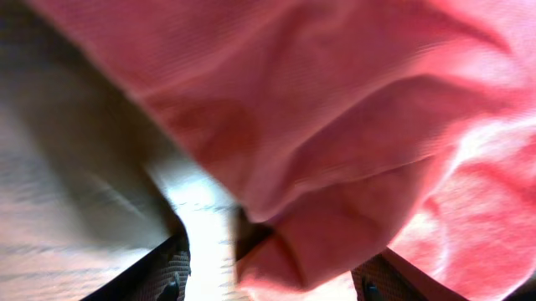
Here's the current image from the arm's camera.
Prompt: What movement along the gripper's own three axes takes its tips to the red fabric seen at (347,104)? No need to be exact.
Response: Right: 22 mm / up: 51 mm / forward: 2 mm.

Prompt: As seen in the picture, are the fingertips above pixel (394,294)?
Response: Yes.

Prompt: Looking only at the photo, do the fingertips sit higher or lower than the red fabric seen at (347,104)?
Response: Lower.

